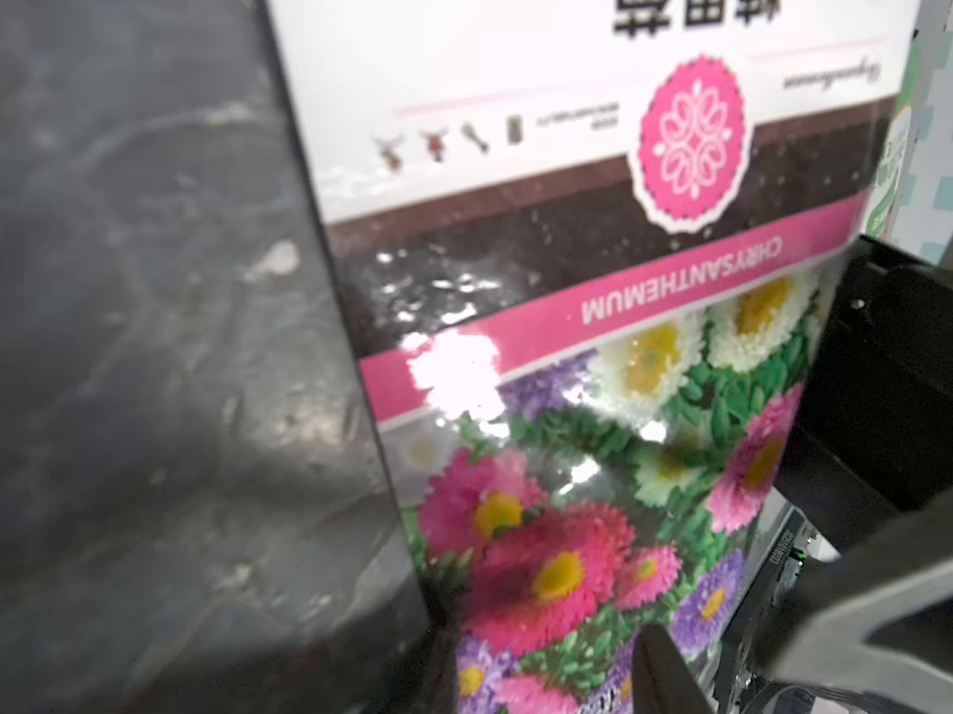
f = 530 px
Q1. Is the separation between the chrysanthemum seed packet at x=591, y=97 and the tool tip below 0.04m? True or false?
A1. false

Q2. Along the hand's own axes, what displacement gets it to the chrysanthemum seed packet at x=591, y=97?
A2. right 0.007m, then up 0.086m, then forward 0.011m

